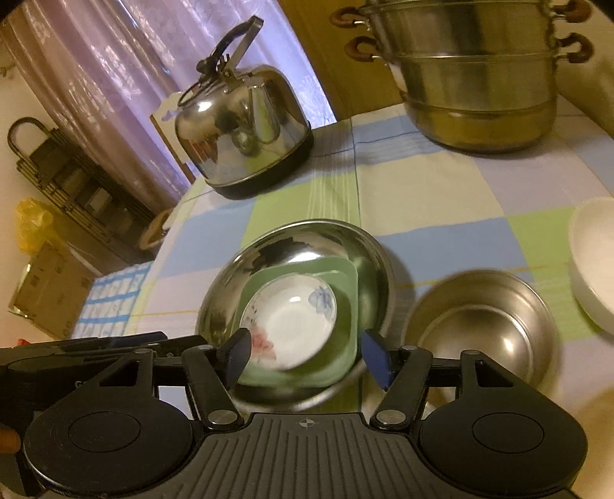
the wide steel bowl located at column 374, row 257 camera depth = 25.7cm
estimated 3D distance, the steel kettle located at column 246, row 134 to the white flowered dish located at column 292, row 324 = 29.5cm
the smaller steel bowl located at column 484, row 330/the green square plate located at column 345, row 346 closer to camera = The smaller steel bowl
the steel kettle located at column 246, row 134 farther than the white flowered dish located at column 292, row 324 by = 11.9cm
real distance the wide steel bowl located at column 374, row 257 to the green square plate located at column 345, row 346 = 8.4cm
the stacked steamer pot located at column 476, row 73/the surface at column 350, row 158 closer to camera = The stacked steamer pot located at column 476, row 73
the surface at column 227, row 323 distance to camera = 30.5cm
